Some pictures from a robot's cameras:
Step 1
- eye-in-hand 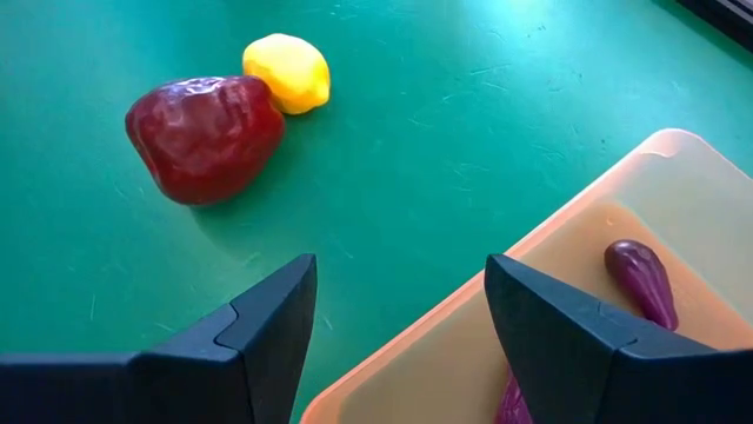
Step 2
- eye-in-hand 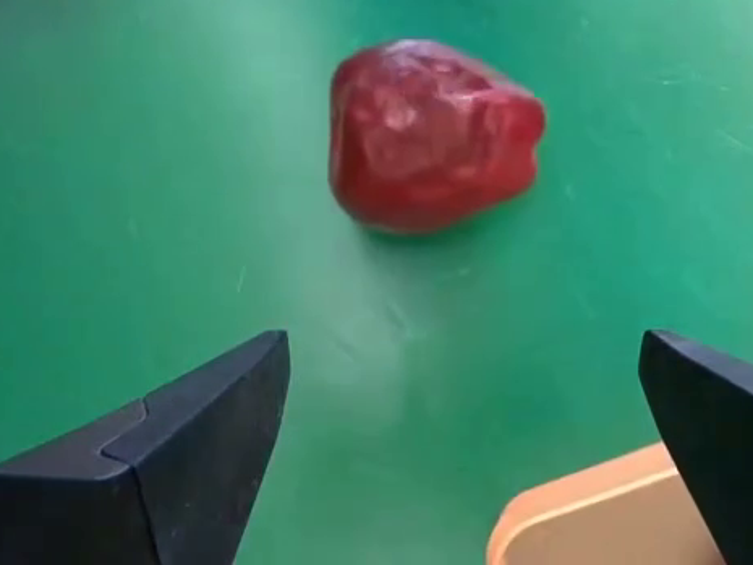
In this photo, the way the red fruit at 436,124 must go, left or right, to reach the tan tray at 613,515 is right.
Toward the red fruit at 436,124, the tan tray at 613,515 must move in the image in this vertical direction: up.
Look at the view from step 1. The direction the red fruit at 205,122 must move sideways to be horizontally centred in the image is right.
